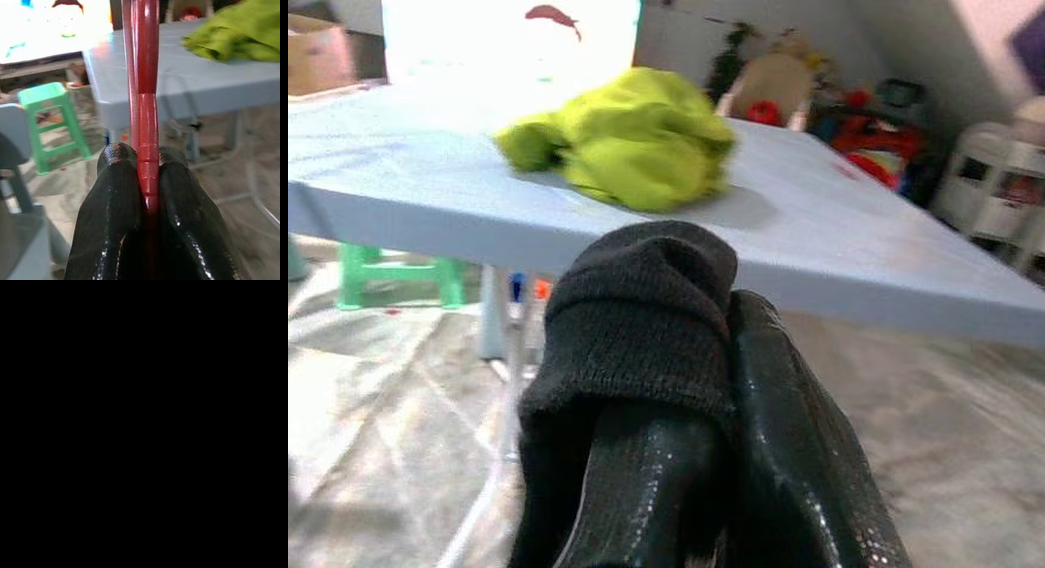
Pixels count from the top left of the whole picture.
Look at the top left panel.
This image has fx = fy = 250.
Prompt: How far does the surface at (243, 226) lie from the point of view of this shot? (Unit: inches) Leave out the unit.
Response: 40.1

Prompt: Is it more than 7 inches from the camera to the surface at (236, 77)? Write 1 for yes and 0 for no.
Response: 1

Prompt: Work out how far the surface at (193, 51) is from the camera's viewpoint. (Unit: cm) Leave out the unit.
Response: 52.2

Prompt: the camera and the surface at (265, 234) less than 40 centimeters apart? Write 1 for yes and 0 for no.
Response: 0

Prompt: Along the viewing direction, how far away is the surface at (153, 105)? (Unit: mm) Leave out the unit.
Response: 82

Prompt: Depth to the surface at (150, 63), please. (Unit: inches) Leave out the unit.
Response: 3.3

